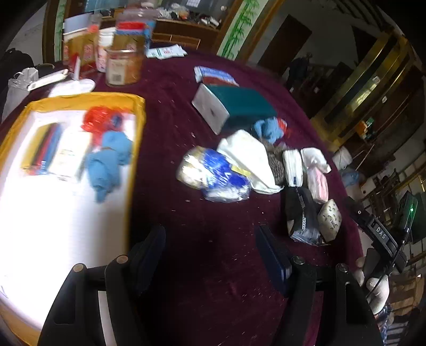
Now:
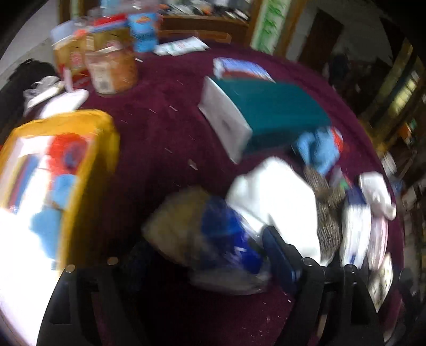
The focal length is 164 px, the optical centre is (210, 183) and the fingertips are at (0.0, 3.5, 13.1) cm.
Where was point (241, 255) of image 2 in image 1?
[229, 177]
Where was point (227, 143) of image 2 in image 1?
[212, 124]
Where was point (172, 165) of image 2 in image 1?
[180, 135]
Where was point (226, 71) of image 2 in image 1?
[203, 76]
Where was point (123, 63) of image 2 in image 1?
[135, 62]
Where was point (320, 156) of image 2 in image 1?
[268, 132]
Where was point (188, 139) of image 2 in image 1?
[187, 121]
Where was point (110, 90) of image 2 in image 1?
[121, 82]
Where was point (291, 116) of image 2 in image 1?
[250, 109]
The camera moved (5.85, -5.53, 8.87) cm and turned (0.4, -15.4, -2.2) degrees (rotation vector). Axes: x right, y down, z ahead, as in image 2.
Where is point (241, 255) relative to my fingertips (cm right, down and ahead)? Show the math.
In image 1: (229, 177)
Lens distortion: too large to triangulate
Depth ≈ 8.9 cm
Right of the camera ≈ 1.8 cm
Down from the camera ≈ 4.2 cm
Offset = (right, down, depth) - fingertips = (1.8, 4.2, 8.9) - (0.0, 3.5, 13.1) = (1.8, 0.7, -4.2) cm
Between the fingers? maybe
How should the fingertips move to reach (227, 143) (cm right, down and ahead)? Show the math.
In image 1: (212, 124)
Lens distortion: small
With the camera's turn undone = (212, 124) rotated by (-0.4, 15.4, 2.2) degrees = (260, 124)
Parallax in x = 260 - 227 = 33 px
Pixels from centre = 260 - 210 = 50 px
Depth = (focal length * move right - pixels from centre * move ahead) / parallax = (164 * 5.85 - 50 * 8.87) / 33 = (959.4 - 443.5) / 33 = 515.9 / 33 = 15.6 cm
Right of the camera = (x - centre x) * depth / focal length = (227 - 210) * 15.6 / 164 = 1.6 cm
Down from the camera = (y - centre y) * depth / focal length = (143 - 183) * 15.6 / 164 = -3.8 cm
Offset = (right, down, depth) - fingertips = (1.6, -3.8, 15.6) - (0.0, 3.5, 13.1) = (1.6, -7.3, 2.5) cm
Between the fingers? no
